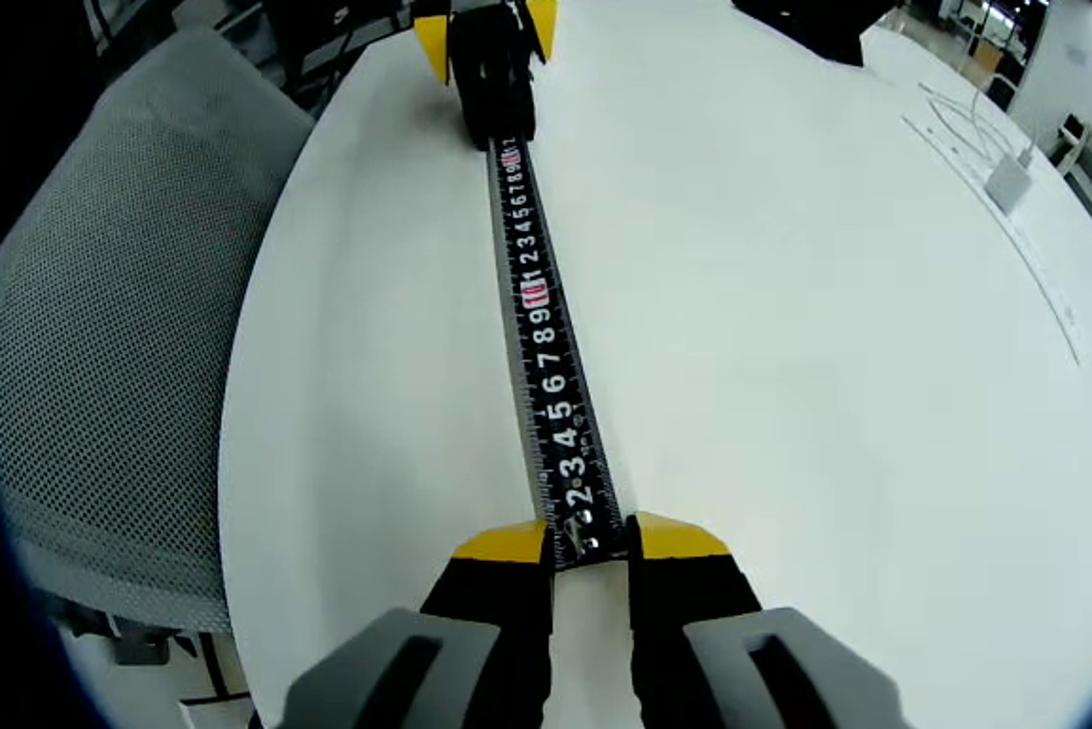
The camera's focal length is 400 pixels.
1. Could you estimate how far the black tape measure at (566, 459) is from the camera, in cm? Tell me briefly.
In this image, the depth of the black tape measure at (566, 459) is roughly 12.5 centimeters.
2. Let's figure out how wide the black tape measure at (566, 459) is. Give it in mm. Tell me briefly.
To fit around the black tape measure at (566, 459), the fingers should spread 24 millimeters.
